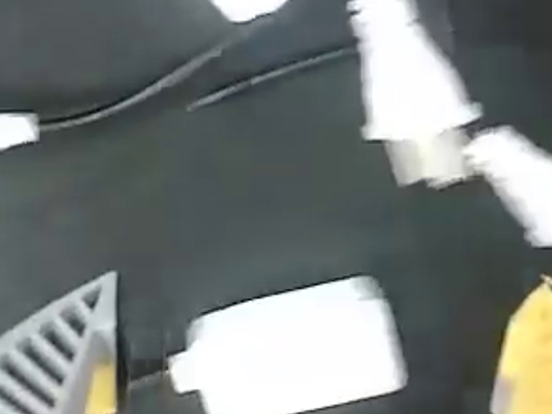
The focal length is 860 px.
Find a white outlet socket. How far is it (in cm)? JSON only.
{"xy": [290, 354], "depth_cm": 24.2}
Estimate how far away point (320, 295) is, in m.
0.248
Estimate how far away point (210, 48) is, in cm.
23.2
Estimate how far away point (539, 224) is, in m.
0.247
